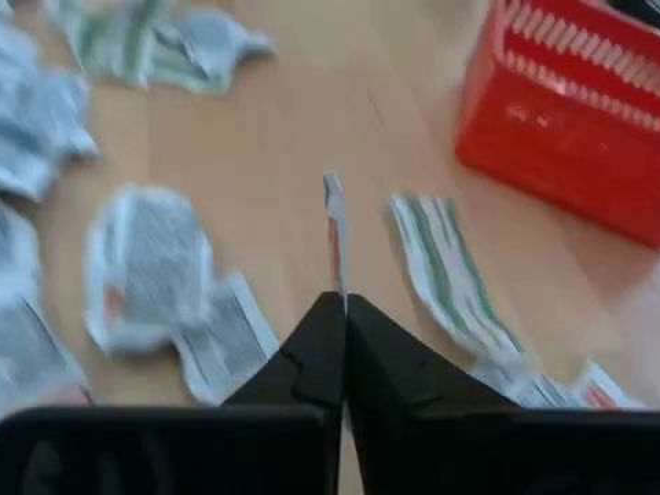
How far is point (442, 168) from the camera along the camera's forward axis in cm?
22.7

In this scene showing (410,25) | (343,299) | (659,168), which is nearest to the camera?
(343,299)

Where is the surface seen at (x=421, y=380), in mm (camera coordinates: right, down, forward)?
(13, 19, 66)

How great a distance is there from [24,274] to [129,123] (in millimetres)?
80

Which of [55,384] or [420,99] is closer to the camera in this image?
[55,384]

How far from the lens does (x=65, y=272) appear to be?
0.13 m

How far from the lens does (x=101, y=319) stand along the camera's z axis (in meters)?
0.12

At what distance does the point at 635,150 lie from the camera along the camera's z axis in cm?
20.0

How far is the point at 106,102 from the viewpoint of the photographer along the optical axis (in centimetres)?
18.2

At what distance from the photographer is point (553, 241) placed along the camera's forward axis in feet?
0.72

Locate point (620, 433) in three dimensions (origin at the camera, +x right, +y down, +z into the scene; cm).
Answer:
(2.3, 1.5, 3.7)

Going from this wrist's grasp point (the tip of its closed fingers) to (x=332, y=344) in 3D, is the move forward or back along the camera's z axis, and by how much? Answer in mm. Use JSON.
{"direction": "back", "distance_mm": 32}

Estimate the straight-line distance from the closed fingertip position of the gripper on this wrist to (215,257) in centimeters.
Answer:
6.7

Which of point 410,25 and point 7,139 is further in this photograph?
point 410,25

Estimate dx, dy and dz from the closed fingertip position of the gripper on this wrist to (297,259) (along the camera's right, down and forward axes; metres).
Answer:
(-0.016, -0.015, 0.062)

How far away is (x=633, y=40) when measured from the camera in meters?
0.26

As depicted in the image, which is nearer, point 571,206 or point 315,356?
point 315,356

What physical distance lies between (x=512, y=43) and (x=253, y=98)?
0.529ft

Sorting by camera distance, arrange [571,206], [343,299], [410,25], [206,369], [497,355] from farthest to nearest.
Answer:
[410,25] > [571,206] > [497,355] > [206,369] > [343,299]

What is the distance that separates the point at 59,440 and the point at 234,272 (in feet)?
0.40

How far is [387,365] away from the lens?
0.238 feet

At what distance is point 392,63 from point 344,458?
22.5 centimetres

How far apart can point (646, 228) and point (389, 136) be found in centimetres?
13.5

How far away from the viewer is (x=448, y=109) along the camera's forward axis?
0.26m

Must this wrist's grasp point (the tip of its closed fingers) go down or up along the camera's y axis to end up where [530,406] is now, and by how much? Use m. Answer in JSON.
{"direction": "down", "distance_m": 0.038}

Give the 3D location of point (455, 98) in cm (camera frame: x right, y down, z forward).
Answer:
(7.4, -8.9, 27.2)

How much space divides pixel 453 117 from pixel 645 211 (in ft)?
0.34
